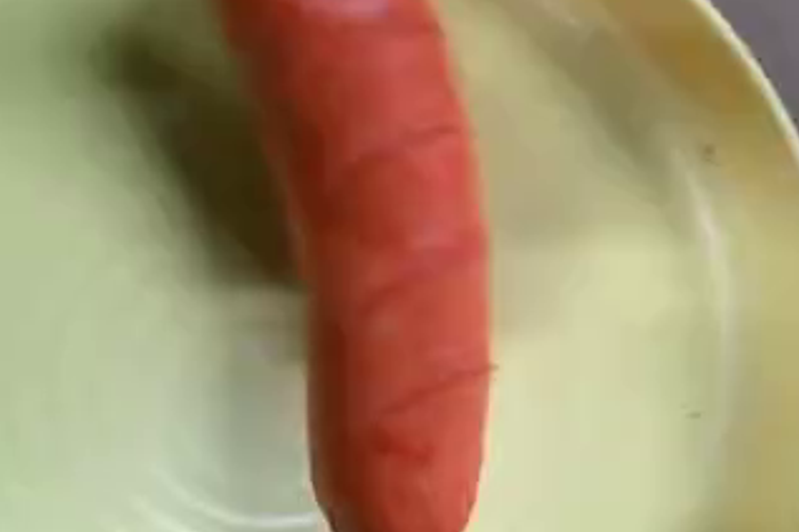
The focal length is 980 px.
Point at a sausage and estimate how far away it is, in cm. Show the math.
Location: (328, 21)
Endpoints: (289, 238), (480, 200)
Apparent size = √((480 - 289)² + (238 - 200)²) = 195 px
Physical size ≈ 2.6 cm
Depth = focal length · physical size / apparent size = 980 · 2.6 / 195 = 13.1 cm
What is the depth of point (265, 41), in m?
0.125
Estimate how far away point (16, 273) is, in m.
0.152
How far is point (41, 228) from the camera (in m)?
0.150
